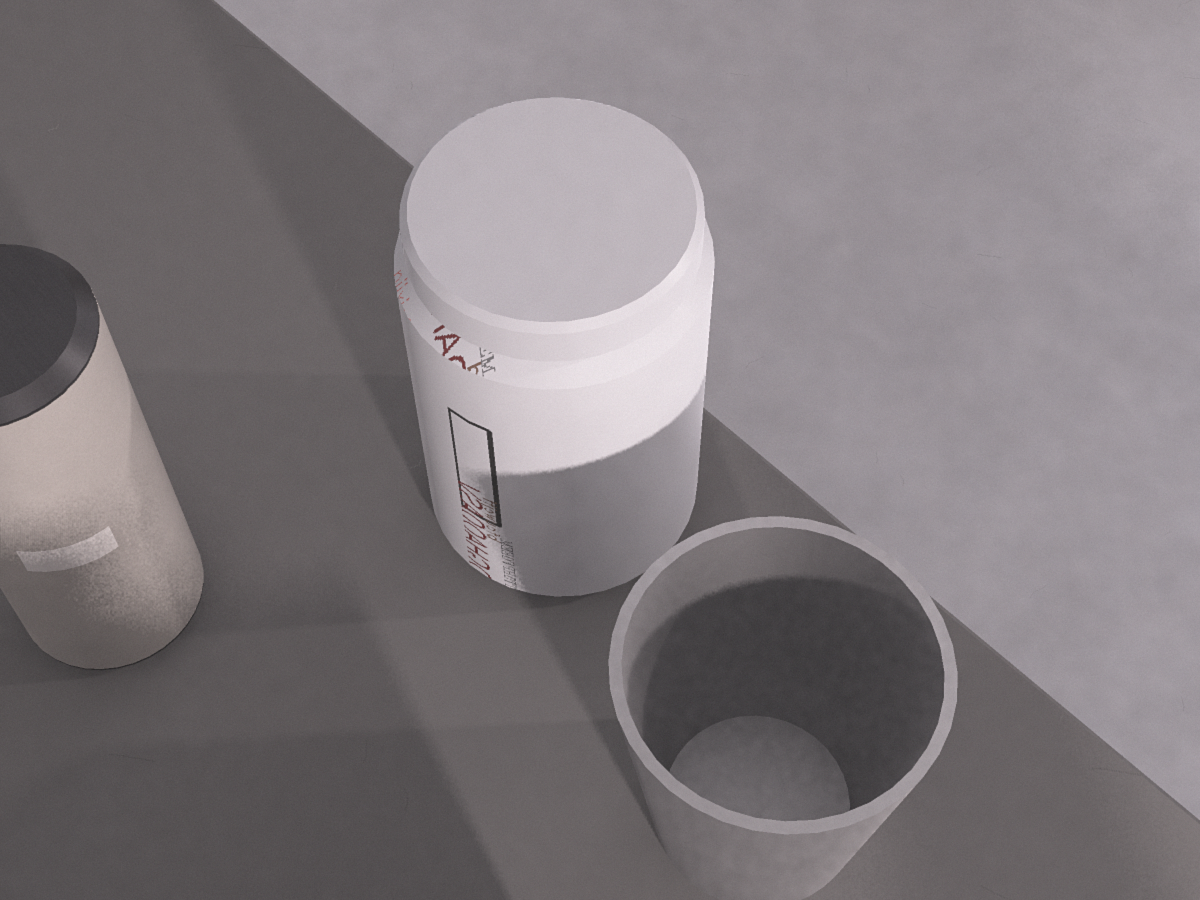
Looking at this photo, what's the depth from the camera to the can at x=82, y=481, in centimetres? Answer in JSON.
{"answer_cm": 42.9}
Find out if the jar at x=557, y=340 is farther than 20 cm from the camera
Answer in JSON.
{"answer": true}
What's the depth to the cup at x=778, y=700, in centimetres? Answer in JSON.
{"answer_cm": 48.8}
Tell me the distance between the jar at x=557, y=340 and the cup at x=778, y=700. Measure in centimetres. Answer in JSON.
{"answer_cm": 13.5}
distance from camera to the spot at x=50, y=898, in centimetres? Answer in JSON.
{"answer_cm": 47.3}
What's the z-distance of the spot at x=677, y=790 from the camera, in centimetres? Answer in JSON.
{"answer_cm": 39.4}
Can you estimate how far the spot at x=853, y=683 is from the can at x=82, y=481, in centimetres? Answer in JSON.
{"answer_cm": 20.1}
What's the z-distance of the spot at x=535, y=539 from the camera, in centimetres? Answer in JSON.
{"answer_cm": 48.6}
